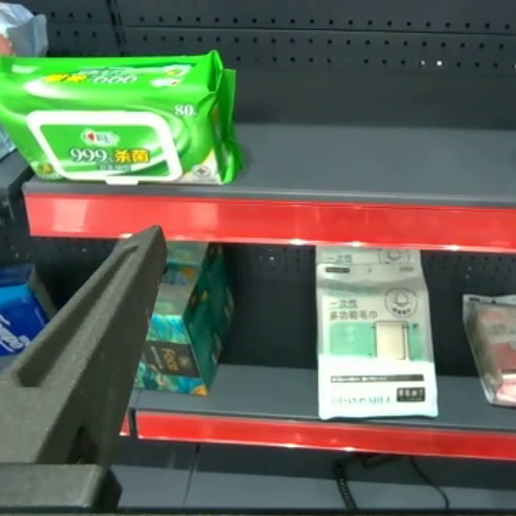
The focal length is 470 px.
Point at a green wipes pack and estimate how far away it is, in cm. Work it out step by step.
Position in the image: (119, 121)
Edges: (1, 122), (232, 117)
Size in pixels = √((232 - 1)² + (122 - 117)²) = 231 px
Physical size ≈ 18.5 cm
Distance = focal length · physical size / size in pixels = 470 · 18.5 / 231 = 37.6 cm
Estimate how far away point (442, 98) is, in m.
0.580
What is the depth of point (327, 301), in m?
0.717
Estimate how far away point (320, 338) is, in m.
0.705
